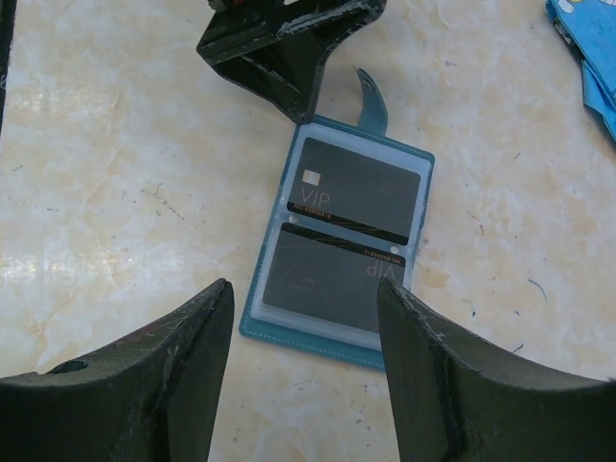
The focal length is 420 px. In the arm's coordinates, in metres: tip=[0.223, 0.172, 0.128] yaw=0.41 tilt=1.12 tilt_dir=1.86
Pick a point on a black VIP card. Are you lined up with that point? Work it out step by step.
Black VIP card: pixel (353, 192)
Going straight down, the gripper lands at: (266, 308)
Gap right in the image ~ 0.057 m
Gap up in the image ~ 0.078 m
Image right, in the arm's axes = (cos(yaw), sin(yaw)) = (cos(0.41), sin(0.41)) = (0.917, 0.399)
Image up, in the arm's axes = (-sin(yaw), cos(yaw)) = (-0.399, 0.917)
Move = gap right * image right + gap up * image up = 0.057 * (0.917, 0.399) + 0.078 * (-0.399, 0.917) = (0.021, 0.094) m
Target = tip + move = (0.223, 0.172) + (0.021, 0.094) = (0.244, 0.266) m
Length of the move = sqrt(0.021**2 + 0.094**2) = 0.096 m
Lined up (within 0.02 m)? 0.096 >= 0.02, so no
